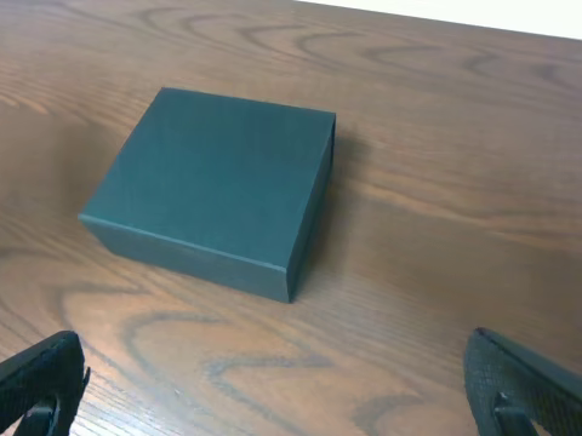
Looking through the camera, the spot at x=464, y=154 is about 47.0 cm away.
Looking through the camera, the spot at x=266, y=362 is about 36.0 cm away.
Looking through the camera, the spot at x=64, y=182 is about 47.7 cm away.
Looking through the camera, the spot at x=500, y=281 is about 39.0 cm away.
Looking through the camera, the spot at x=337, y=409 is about 33.8 cm away.
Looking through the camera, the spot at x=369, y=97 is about 52.5 cm away.
